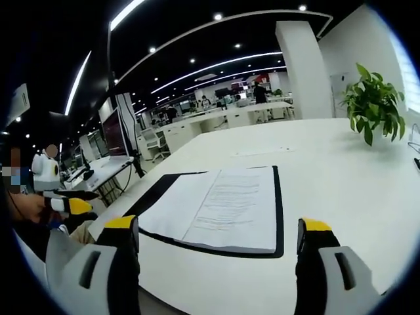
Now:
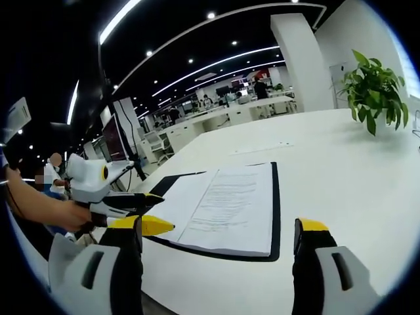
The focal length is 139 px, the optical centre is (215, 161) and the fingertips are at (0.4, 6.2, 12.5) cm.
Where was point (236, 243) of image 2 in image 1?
[242, 241]
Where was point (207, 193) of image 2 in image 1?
[210, 193]
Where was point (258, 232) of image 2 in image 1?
[263, 231]
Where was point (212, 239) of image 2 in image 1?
[218, 237]
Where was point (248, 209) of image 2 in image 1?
[252, 209]
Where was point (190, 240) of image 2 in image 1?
[196, 238]
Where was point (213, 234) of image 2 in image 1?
[219, 232]
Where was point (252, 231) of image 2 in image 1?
[257, 229]
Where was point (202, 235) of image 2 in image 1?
[208, 233]
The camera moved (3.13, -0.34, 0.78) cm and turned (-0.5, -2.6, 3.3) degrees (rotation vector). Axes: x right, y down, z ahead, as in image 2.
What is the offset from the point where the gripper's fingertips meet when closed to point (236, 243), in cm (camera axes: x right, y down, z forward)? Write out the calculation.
In image 1: (242, 241)
Lens distortion: too large to triangulate
Depth ≈ 20.8 cm
Right of the camera ≈ 3.7 cm
Down from the camera ≈ 14.4 cm
Offset = (right, down, depth) - fingertips = (3.7, 14.4, 20.8) - (0.4, 6.2, 12.5) = (3.3, 8.2, 8.3) cm
Between the fingers? no
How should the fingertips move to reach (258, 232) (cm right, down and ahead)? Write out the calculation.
In image 1: (263, 231)
Lens distortion: too large to triangulate
Depth ≈ 21.4 cm
Right of the camera ≈ 7.7 cm
Down from the camera ≈ 12.7 cm
Offset = (right, down, depth) - fingertips = (7.7, 12.7, 21.4) - (0.4, 6.2, 12.5) = (7.3, 6.5, 8.9) cm
Between the fingers? no
